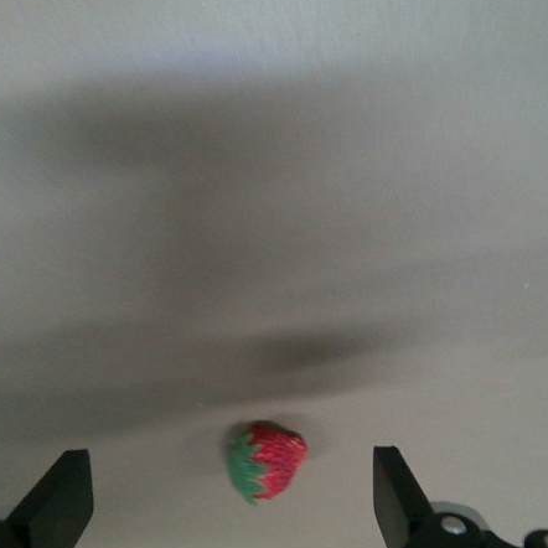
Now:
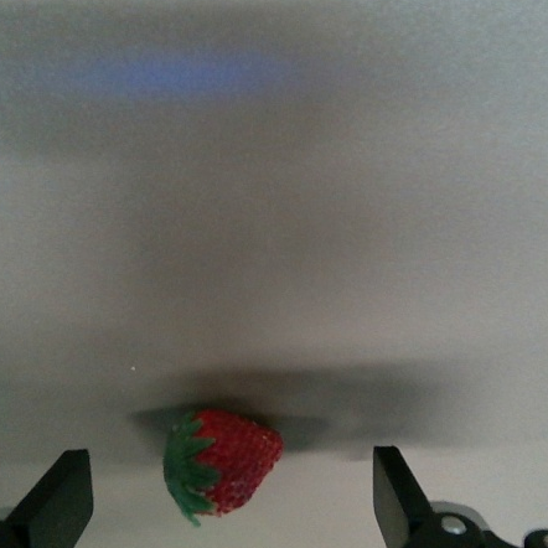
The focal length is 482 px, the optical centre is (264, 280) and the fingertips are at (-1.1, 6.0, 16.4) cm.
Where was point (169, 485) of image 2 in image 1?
[232, 478]
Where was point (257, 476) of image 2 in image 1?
[293, 468]
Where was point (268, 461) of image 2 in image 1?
[299, 458]
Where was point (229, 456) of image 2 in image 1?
[273, 456]
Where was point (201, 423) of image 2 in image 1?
[252, 436]
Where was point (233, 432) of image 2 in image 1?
[274, 440]
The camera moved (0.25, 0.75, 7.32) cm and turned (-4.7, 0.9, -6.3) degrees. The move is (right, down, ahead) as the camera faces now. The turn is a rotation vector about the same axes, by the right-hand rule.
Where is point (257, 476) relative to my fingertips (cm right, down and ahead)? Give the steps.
In image 1: (293, 468)
Lens distortion: small
With the camera's turn undone = (293, 468) rotated by (4.7, -0.9, 6.3) degrees = (267, 425)
Shift in y = 425 - 476 = -51 px
Pixels from centre = 425 - 280 = 145 px
Depth = (focal length * move down - pixels from centre * move ahead) / shift = (482 * 0.75 - 145 * 7.32) / (-51) = (361.5 - 1061.4) / (-51) = -699.9 / (-51) = 13.7 cm
Right of the camera = (x - centre x) * depth / focal length = (257 - 264) * 13.7 / 482 = -0.2 cm
Down from the camera = (y - centre y) * depth / focal length = (476 - 280) * 13.7 / 482 = 5.6 cm
From the fingertips = (right, down, depth) - fingertips = (-0.2, 5.6, 13.7) - (-1.1, 6.0, 16.4) = (0.9, -0.4, -2.7) cm
Between the fingers? maybe
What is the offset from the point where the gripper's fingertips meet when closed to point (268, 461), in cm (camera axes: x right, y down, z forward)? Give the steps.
In image 1: (299, 458)
Lens distortion: small
With the camera's turn undone = (299, 458) rotated by (4.7, -0.9, 6.3) degrees = (274, 417)
Shift in y = 417 - 461 = -44 px
Pixels from centre = 417 - 280 = 137 px
Depth = (focal length * move down - pixels from centre * move ahead) / shift = (482 * 0.75 - 137 * 7.32) / (-44) = (361.5 - 1002.84) / (-44) = -641.34 / (-44) = 14.6 cm
Right of the camera = (x - centre x) * depth / focal length = (268 - 264) * 14.6 / 482 = 0.1 cm
Down from the camera = (y - centre y) * depth / focal length = (461 - 280) * 14.6 / 482 = 5.5 cm
From the fingertips = (right, down, depth) - fingertips = (0.1, 5.5, 14.6) - (-1.1, 6.0, 16.4) = (1.2, -0.5, -1.8) cm
Between the fingers? yes
